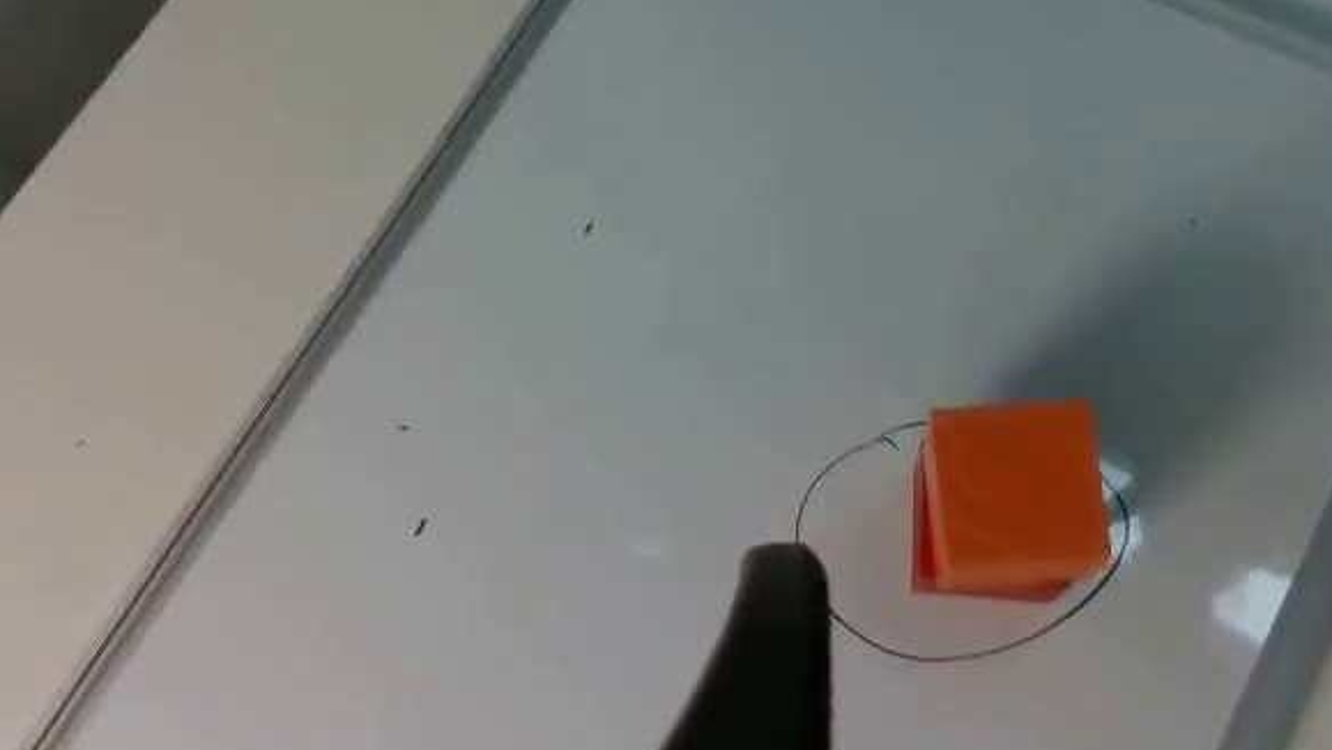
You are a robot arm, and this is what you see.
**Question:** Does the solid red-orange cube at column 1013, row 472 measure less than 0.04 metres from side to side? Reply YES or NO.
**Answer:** NO

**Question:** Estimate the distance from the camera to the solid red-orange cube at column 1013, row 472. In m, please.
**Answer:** 0.425 metres

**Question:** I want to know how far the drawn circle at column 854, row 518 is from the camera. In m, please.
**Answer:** 0.521 metres

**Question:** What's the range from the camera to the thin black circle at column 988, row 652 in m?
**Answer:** 0.500 metres

